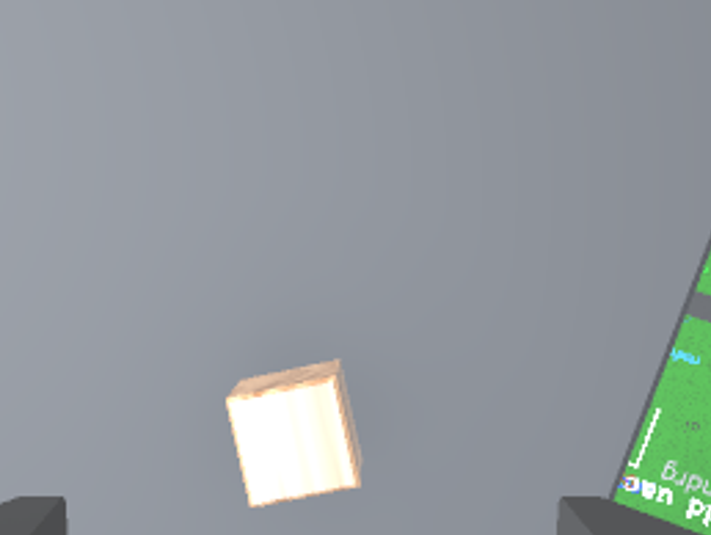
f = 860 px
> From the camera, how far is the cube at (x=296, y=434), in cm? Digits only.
16.3
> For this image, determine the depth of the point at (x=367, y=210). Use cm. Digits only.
18.2
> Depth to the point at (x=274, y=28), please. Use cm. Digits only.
18.1
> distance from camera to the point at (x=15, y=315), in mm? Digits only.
185
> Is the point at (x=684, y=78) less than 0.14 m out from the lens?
No.
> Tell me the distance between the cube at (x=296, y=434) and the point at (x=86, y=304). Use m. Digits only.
0.057
